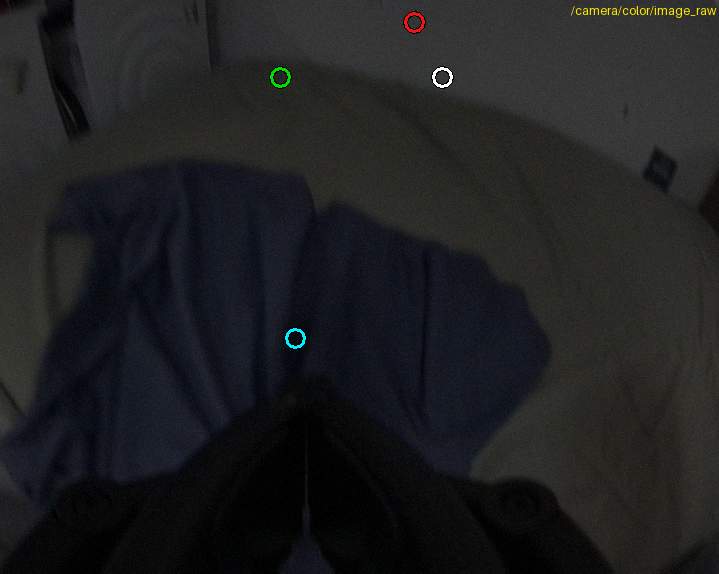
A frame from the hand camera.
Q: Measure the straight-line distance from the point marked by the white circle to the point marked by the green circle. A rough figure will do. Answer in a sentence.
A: A straight line from the point marked by the white circle to the point marked by the green circle would be 46 centimeters long.
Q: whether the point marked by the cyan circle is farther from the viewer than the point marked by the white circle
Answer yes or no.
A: No
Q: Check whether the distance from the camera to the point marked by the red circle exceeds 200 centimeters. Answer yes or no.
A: No
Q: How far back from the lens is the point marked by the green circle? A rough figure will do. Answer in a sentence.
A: From where the picture was taken, the point marked by the green circle is about 47 centimeters away.
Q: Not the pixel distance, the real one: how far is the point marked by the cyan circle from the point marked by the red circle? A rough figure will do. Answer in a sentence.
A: The point marked by the cyan circle and the point marked by the red circle are 104 centimeters apart.
